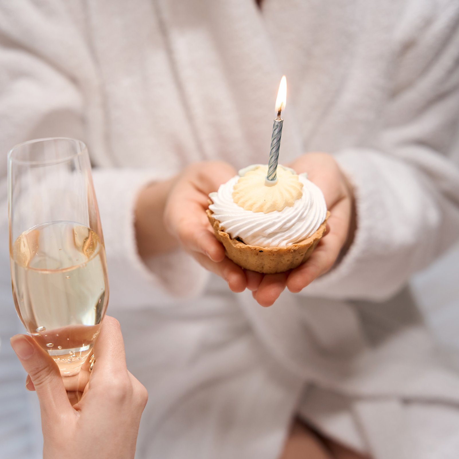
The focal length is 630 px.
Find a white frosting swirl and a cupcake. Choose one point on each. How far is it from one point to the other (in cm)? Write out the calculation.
White frosting swirl: pixel (271, 221), depth: about 38.8 cm
Cupcake: pixel (268, 218), depth: about 38.9 cm
Difference in the image plane: about 0.2 cm
Depth difference = 38.9 - 38.8 = 0.1 cm
Distance = sqrt(difference in the image plane^2 + depth difference^2) = sqrt(0.2^2 + 0.1^2) = 0.2 cm
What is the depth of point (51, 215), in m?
0.344
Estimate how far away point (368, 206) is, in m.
0.502
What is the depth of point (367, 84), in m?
0.581
